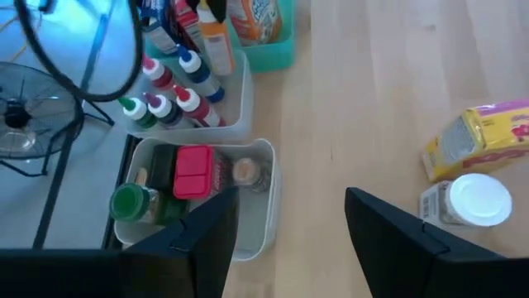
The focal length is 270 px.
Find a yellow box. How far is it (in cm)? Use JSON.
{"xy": [482, 141], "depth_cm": 22.5}
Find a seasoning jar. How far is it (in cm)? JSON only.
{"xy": [469, 201], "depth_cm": 22.5}
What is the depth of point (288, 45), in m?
0.388
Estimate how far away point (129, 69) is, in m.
1.772
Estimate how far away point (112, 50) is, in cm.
188.6
